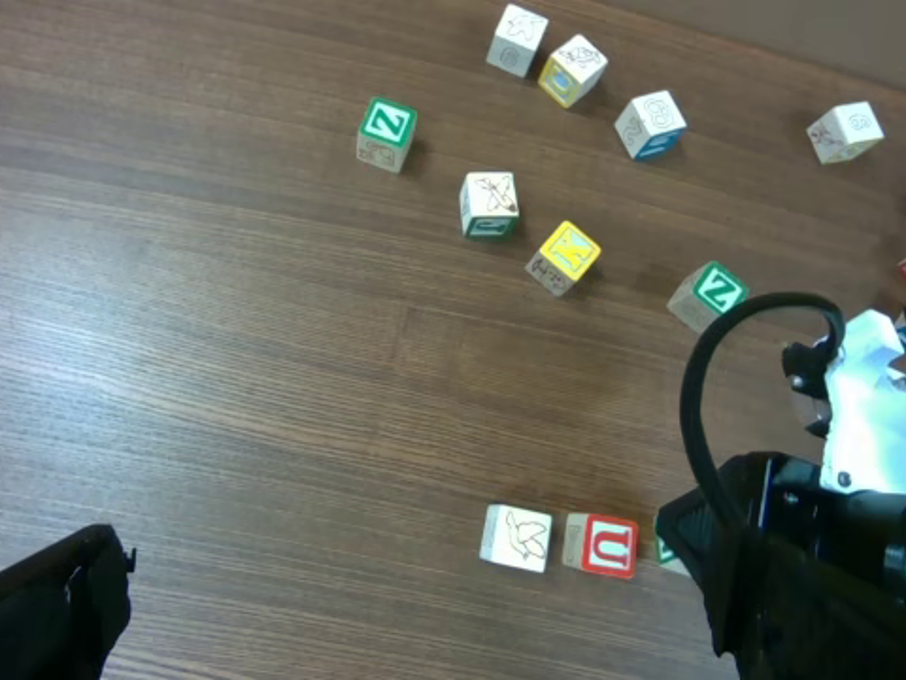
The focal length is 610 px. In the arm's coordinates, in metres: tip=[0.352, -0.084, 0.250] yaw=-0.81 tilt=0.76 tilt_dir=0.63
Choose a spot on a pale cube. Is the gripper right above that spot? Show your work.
Pale cube: at (523, 27)
Going straight down, the gripper lands at: (361, 538)
Error right in the image ≈ 0.095 m
Error up in the image ≈ 0.333 m
Image right, in the arm's axes = (cos(yaw), sin(yaw)) = (cos(-0.81), sin(-0.81)) = (0.689, -0.724)
Image up, in the arm's axes = (-sin(yaw), cos(yaw)) = (0.724, 0.689)
Move = error right × image right + error up × image up = 0.095 × (0.689, -0.724) + 0.333 × (0.724, 0.689) = (0.307, 0.161) m
Target = tip + move = (0.352, -0.084) + (0.307, 0.161) = (0.659, 0.077) m
Length of the move = √(0.307² + 0.161²) = 0.347 m
Lined up (within 0.02 m)? 0.347 ≥ 0.02, so no
